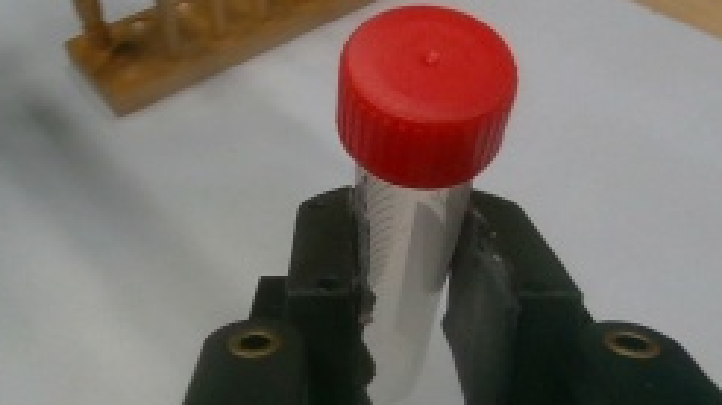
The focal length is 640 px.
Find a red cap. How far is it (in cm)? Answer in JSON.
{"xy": [427, 68], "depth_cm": 6.1}
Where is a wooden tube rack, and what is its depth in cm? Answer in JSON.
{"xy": [148, 54], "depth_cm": 37.0}
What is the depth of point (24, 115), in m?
0.36
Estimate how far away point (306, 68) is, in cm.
38.3
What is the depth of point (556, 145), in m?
0.34
